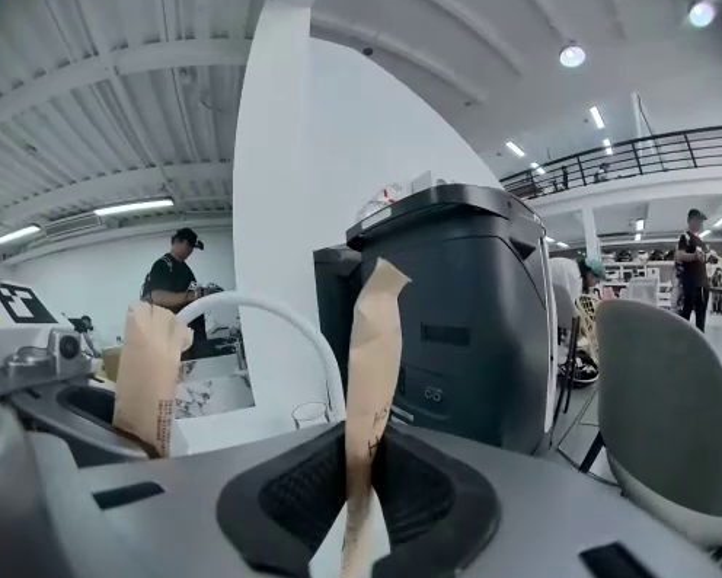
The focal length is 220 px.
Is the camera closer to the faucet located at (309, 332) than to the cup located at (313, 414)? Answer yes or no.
Yes.
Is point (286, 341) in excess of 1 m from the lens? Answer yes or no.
No.
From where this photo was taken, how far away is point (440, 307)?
About 0.481 m.
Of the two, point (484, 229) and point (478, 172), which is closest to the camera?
Point (484, 229).
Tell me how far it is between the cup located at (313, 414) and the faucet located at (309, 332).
About 0.294 m.
